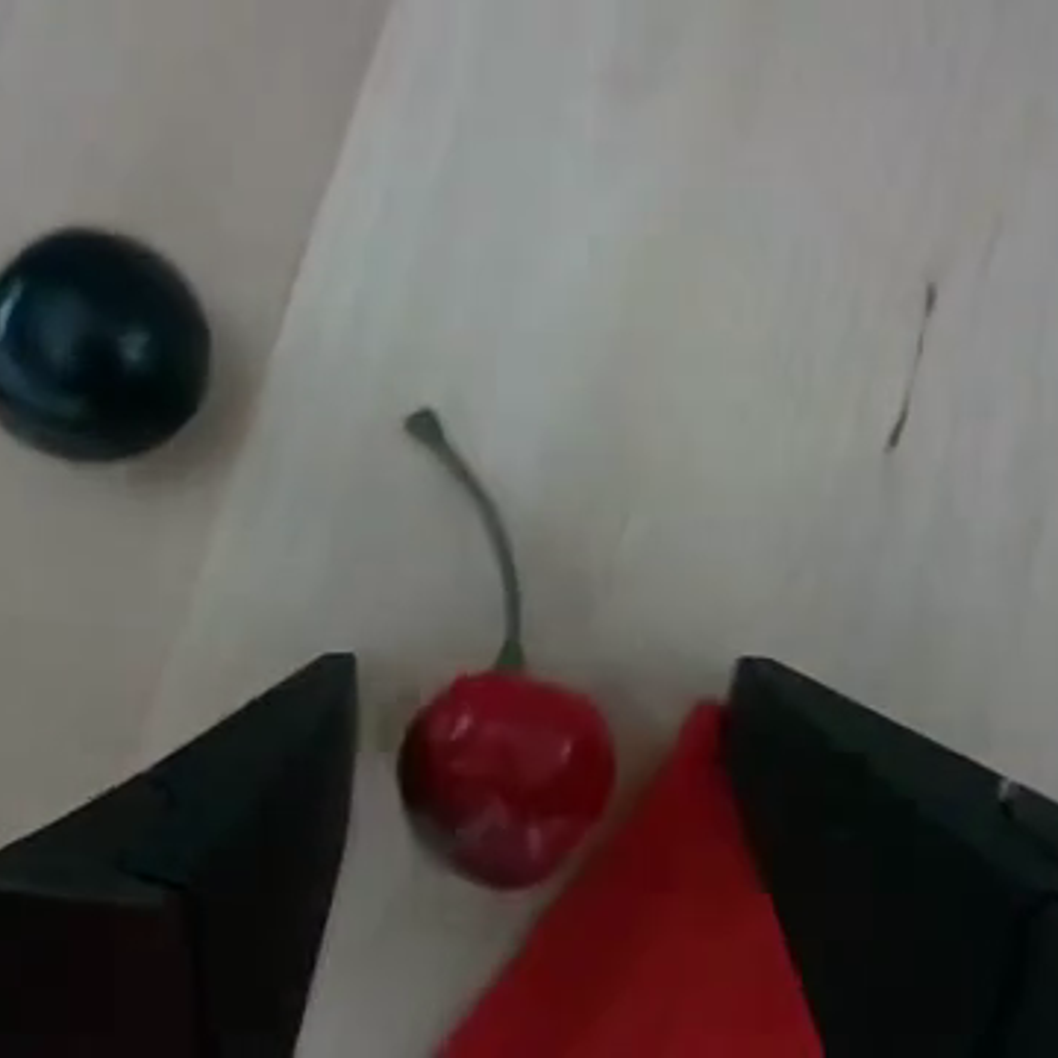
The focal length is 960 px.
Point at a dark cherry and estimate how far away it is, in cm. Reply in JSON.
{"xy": [95, 324], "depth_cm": 9.0}
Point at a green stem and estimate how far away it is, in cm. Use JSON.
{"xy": [421, 424], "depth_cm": 10.9}
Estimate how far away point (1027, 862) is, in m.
0.062
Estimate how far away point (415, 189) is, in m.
0.110
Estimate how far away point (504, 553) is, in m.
0.107
